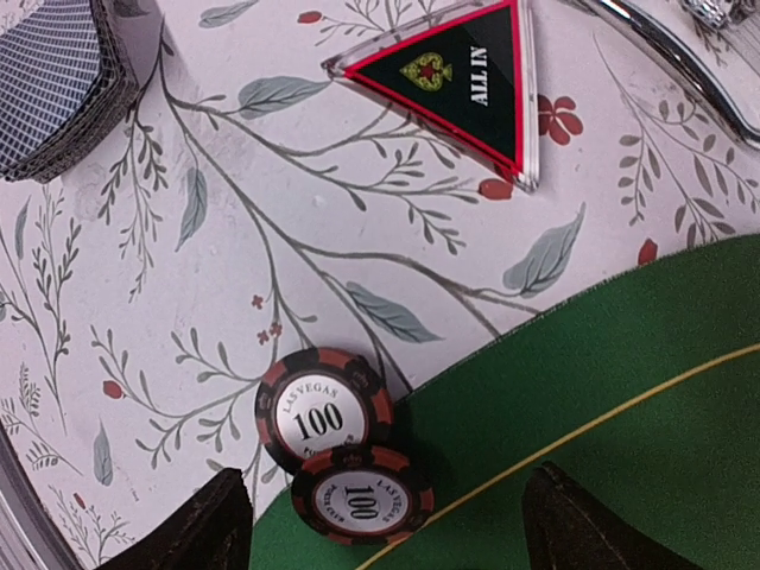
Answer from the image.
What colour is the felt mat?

The felt mat is green.

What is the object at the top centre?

It is a triangular "ALL IN" poker button.

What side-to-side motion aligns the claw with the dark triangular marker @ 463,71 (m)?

right by 0.022

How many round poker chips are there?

There are two round poker chips.

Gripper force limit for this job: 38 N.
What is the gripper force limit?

38 N

